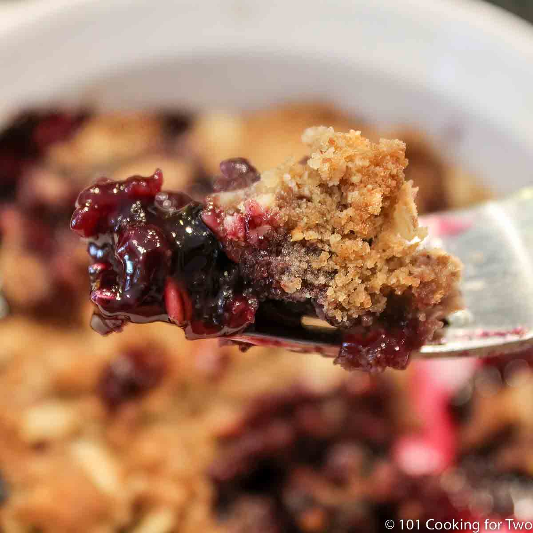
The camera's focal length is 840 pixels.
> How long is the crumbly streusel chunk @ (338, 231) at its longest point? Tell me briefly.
Approximately 3.5 cm.
